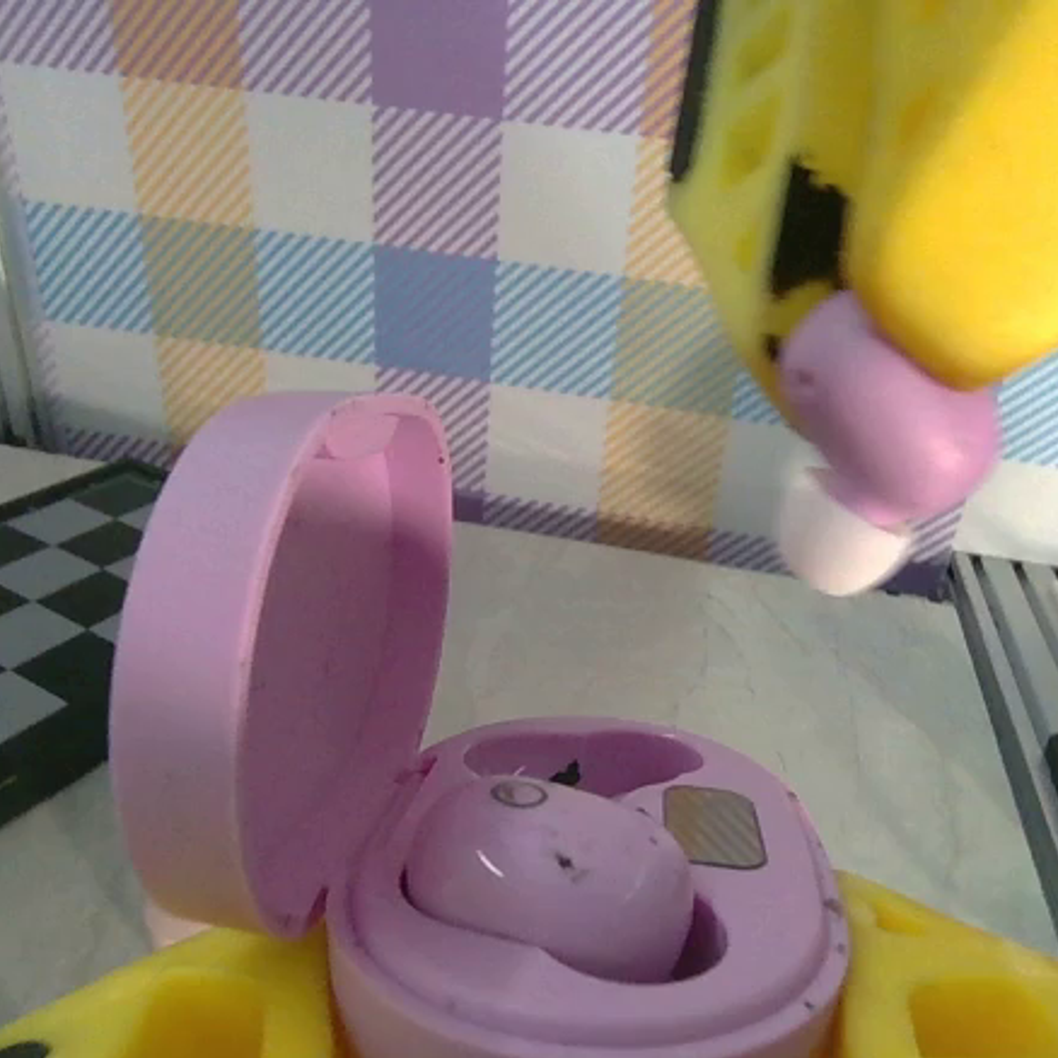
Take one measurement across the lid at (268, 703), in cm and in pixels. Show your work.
Real size ≈ 3.6 cm
Endpoints: (231, 924), (322, 394)
Apparent size = sqrt((322 - 231)^2 + (924 - 394)^2) = 538 px
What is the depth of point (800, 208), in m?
0.09
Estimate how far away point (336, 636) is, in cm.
8.4
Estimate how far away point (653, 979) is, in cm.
6.4
